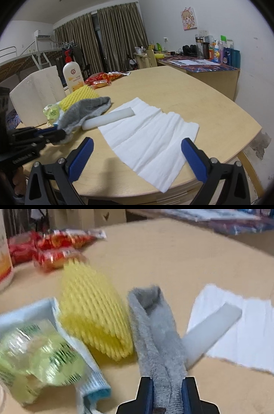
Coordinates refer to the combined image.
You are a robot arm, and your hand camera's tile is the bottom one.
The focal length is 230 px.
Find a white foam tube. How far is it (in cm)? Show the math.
Position in the image: (212, 326)
Edges: (198, 324), (216, 342)
Apparent span = sqrt((216 - 198)^2 + (342 - 324)^2) = 25 px
True span: about 2.5 cm
Depth = focal length * true span / apparent span = 230 * 2.5 / 25 = 23.0 cm
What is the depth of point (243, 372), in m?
0.179
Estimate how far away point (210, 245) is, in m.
0.440
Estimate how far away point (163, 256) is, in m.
0.371
